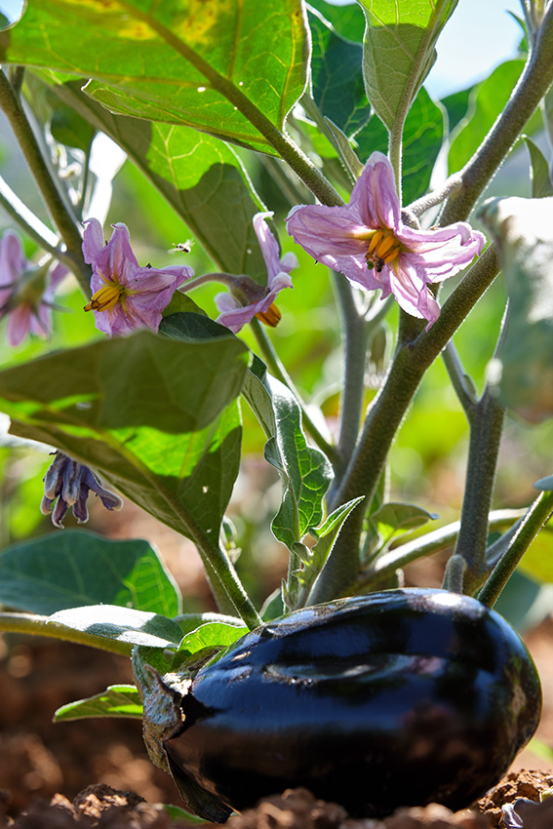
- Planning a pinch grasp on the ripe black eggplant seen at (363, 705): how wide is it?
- 3.4 in
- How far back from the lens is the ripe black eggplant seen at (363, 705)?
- 18.4 in
